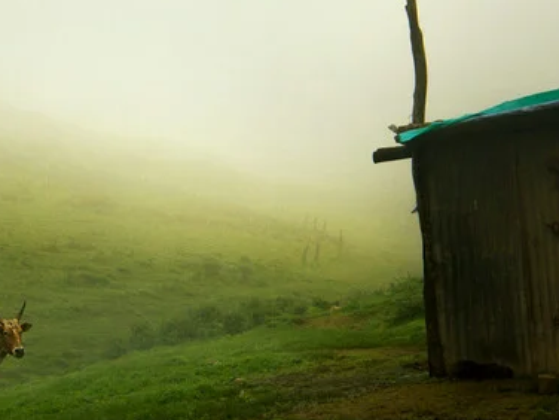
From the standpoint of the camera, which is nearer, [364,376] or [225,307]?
[364,376]

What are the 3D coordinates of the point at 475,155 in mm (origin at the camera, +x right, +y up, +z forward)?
(3811, 1130, 16739)

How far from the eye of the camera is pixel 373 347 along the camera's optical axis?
23352 mm

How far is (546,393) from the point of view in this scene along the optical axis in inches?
575

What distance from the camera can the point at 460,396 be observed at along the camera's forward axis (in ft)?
48.7

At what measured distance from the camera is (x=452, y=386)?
1592 cm

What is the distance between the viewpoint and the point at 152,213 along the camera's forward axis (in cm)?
6827

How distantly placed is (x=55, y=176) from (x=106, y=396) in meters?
57.0

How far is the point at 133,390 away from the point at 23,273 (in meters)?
27.0

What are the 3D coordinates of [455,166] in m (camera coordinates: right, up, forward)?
(3.48, 0.93, 16.94)

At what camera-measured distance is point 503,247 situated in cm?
1646

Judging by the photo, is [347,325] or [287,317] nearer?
[347,325]

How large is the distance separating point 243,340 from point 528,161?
592 inches

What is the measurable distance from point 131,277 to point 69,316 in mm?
9043

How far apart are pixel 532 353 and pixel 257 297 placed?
3226 centimetres

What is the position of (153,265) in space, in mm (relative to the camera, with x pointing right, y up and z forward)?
(-8139, -3509, 52302)

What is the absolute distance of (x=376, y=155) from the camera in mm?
18264

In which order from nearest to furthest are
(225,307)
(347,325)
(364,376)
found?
(364,376) < (347,325) < (225,307)

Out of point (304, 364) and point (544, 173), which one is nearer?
point (544, 173)

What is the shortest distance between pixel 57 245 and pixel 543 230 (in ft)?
131

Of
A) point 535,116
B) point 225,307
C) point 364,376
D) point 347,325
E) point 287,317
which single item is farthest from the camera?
point 225,307

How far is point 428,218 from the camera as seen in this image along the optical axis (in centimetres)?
1739

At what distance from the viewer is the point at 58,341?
3583 centimetres
